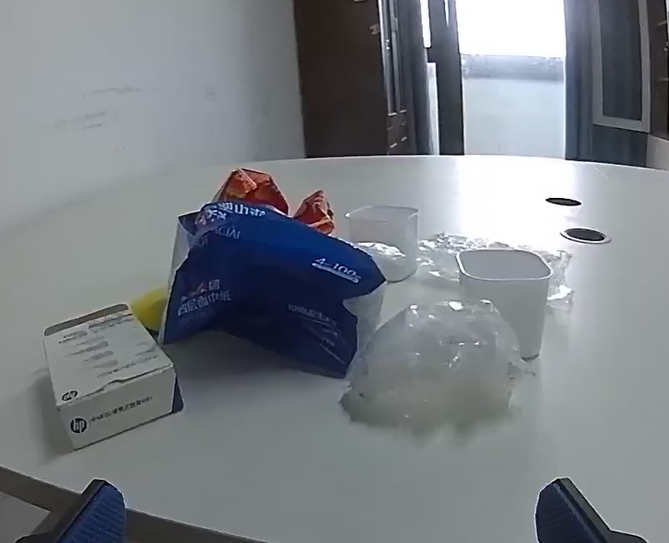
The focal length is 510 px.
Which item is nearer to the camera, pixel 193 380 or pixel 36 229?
pixel 193 380

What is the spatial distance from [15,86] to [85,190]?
34.3 cm

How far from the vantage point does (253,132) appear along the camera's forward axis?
2.07 meters

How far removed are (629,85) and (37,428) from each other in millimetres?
3321

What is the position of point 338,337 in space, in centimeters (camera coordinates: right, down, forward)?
(0.2, 4.2, 32.6)

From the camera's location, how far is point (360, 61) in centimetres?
239.6

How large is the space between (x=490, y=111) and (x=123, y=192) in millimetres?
2820

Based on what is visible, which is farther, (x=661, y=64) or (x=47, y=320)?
(x=661, y=64)

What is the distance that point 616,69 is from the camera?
263.4 centimetres

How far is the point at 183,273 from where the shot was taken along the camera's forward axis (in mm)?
309

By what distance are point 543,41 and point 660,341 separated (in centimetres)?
332.6

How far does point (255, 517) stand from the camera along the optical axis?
0.690 ft

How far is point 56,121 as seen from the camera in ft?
3.49

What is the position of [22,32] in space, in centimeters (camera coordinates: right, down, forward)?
(-69.6, -57.5, 91.4)

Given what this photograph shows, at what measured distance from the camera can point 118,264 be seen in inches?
23.63

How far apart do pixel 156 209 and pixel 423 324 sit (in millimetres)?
734

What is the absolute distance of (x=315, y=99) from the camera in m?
2.53

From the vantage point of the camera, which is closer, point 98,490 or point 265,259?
point 98,490

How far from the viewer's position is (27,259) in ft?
2.30

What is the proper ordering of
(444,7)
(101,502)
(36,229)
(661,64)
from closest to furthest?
1. (101,502)
2. (36,229)
3. (661,64)
4. (444,7)

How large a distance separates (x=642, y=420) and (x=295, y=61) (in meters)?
2.51

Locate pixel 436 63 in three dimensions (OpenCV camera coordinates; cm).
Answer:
(67.7, -142.1, 321.5)

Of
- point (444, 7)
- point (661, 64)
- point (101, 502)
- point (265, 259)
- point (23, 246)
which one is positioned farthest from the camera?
point (444, 7)
